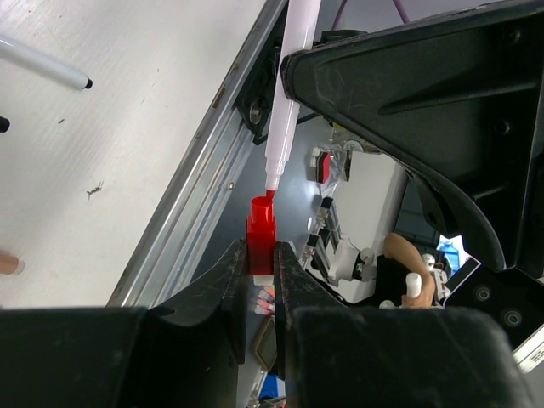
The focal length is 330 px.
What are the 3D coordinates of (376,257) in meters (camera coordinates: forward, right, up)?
(1.048, 0.323, -0.155)

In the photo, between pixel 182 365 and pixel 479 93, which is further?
pixel 479 93

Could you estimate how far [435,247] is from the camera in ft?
7.62

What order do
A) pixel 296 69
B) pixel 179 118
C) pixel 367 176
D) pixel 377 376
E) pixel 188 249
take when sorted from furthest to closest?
pixel 367 176 > pixel 188 249 > pixel 179 118 > pixel 296 69 > pixel 377 376

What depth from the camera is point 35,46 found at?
19.4cm

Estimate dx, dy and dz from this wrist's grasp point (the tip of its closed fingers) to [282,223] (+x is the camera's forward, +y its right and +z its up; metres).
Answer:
(0.507, 0.022, -0.012)

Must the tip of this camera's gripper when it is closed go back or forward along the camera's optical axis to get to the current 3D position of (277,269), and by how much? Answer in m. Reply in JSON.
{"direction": "back", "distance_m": 0.045}

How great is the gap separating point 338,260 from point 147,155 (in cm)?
90.2

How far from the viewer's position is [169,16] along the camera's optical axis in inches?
10.93

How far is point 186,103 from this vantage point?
0.32 m

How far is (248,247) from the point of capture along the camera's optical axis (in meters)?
0.13

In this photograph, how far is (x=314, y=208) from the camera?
831 millimetres

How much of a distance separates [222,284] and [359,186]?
2.60 meters

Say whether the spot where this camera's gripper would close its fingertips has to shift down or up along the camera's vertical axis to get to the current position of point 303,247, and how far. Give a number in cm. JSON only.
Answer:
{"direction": "down", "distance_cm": 8.2}

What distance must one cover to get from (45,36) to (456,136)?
0.23 meters

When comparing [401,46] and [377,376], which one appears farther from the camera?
[401,46]

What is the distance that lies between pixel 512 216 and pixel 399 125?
0.06m

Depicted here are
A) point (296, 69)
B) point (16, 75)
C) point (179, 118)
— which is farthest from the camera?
point (179, 118)

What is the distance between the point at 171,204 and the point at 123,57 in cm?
14.4

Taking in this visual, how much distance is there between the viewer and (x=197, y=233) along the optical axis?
396mm

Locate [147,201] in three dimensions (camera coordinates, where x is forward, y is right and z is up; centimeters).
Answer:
(31.0, -11.9, 0.7)

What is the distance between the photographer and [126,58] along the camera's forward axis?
0.25 meters

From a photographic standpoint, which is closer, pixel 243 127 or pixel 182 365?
pixel 182 365

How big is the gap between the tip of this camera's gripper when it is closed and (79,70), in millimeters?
176

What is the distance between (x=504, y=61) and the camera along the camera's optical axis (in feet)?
0.36

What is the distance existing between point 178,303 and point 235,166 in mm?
365

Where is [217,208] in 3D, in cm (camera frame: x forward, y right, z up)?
(42.0, -7.2, 0.0)
